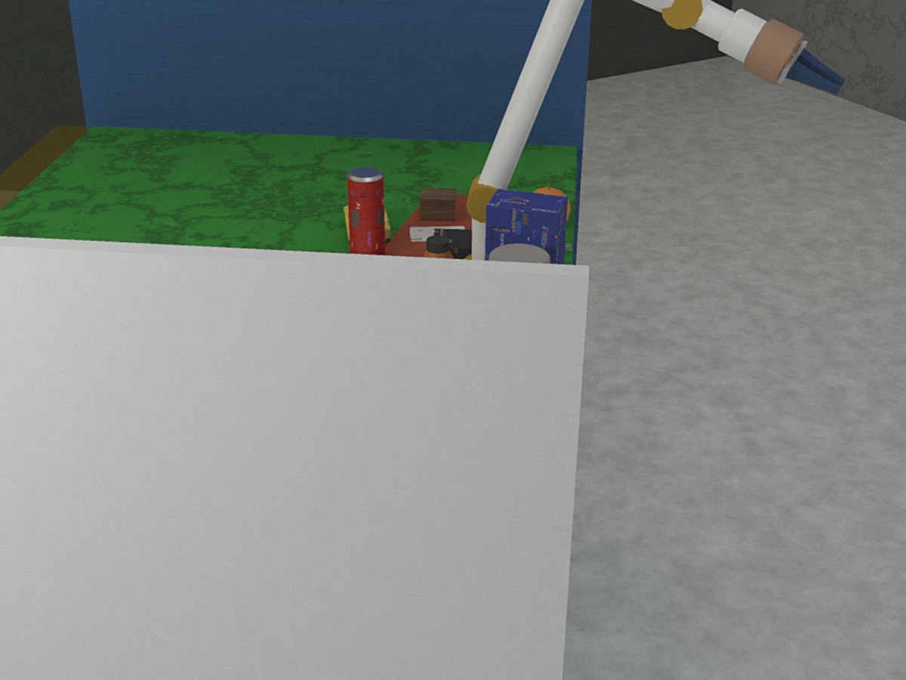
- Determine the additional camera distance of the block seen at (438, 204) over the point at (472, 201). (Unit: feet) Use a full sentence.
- With the point at (472, 201) set to zero depth, the block seen at (438, 204) sits at 0.9 ft.
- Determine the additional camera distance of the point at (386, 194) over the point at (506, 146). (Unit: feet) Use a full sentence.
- With the point at (506, 146) set to zero depth, the point at (386, 194) sits at 1.4 ft.
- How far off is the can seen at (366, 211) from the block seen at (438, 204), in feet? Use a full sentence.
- The real-world distance between the block seen at (438, 204) and the can seen at (366, 211) is approximately 0.7 ft.
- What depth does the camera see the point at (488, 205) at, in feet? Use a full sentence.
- The camera sees the point at (488, 205) at a depth of 5.3 ft.
